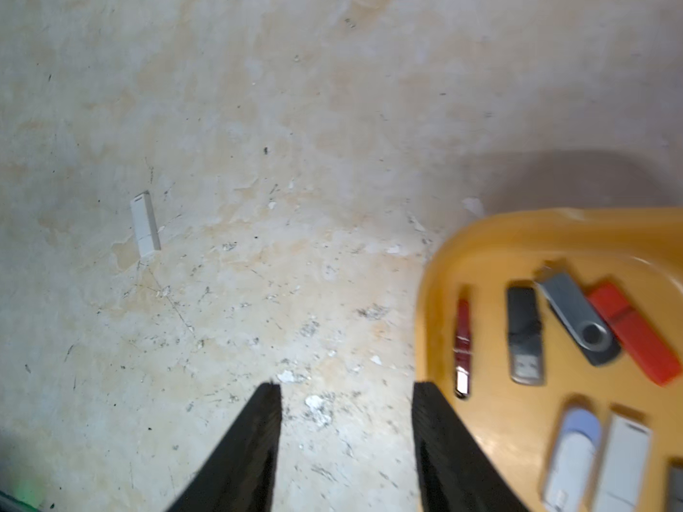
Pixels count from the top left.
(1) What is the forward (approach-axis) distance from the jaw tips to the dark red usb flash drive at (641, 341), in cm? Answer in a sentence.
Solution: The axial distance from the jaws to the dark red usb flash drive at (641, 341) is 7.3 centimeters.
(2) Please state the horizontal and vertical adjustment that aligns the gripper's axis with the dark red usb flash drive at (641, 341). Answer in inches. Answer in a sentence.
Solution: To center the dark red usb flash drive at (641, 341) on the tool axis, the gripper moves 6.8 inches right and 2.1 inches down.
